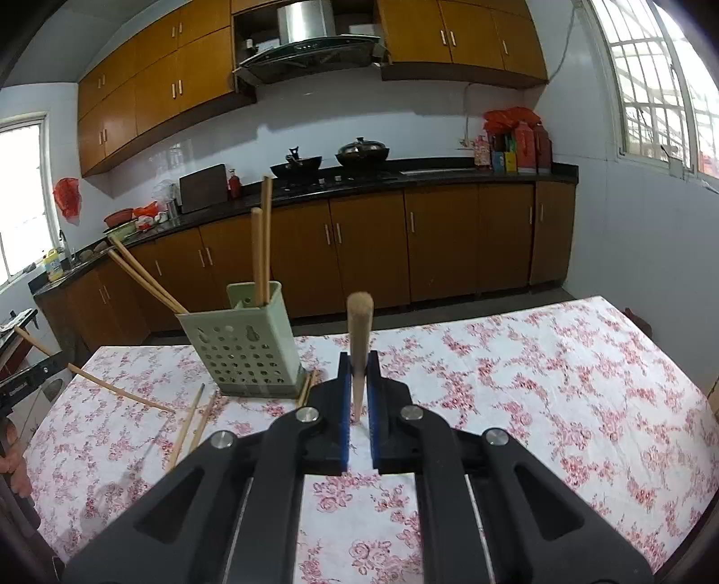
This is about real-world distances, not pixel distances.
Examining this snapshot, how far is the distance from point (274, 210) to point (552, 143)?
73.95 inches

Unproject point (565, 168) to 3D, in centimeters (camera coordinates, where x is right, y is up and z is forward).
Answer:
(135.3, 81.6, 128.6)

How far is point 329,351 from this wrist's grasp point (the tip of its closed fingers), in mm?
297

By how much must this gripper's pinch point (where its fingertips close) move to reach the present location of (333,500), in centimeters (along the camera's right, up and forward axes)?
(-2.5, -16.0, 7.7)

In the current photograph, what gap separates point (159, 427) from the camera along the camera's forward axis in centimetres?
28.1

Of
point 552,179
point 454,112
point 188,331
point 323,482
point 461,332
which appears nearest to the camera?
point 323,482

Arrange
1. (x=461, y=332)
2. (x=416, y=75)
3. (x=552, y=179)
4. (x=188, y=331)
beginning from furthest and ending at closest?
1. (x=416, y=75)
2. (x=552, y=179)
3. (x=461, y=332)
4. (x=188, y=331)

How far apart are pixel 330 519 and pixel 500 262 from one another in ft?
5.260

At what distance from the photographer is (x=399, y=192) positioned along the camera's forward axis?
1303mm

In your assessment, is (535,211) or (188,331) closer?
(188,331)

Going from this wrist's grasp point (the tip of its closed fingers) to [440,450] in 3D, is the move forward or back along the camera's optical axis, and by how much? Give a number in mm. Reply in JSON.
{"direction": "back", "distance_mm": 72}

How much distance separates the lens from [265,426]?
0.964 ft

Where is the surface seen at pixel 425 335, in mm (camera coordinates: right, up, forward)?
(107, -67, 426)

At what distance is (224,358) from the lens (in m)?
0.310

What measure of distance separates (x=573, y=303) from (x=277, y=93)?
2018mm

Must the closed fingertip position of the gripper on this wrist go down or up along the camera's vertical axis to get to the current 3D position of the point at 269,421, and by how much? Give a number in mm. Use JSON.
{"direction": "down", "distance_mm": 121}

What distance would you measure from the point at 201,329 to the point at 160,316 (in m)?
1.796

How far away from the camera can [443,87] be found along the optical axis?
58.23 inches

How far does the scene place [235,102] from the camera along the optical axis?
4.466 ft

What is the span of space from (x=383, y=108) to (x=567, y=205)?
4.495ft

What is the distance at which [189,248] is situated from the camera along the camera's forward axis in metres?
1.381

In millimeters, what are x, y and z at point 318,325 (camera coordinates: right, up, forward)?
(-236, -193, 1615)

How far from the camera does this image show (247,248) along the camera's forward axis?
4.610ft

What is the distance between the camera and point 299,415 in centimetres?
7.4

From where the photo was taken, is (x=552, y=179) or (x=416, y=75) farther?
(x=416, y=75)

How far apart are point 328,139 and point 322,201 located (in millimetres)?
678

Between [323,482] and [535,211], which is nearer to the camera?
[323,482]
